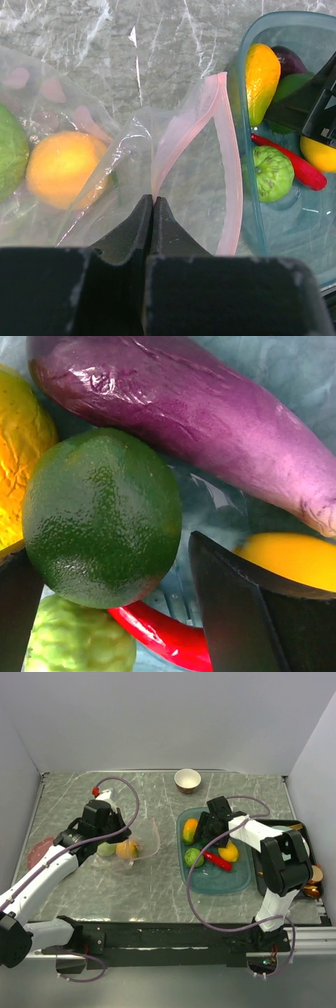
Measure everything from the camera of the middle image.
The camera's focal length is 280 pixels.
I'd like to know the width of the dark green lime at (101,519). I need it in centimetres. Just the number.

5.8

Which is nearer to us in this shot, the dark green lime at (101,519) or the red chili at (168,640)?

dark green lime

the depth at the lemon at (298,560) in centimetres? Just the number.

11.2

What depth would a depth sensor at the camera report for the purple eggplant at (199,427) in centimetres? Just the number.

9.6

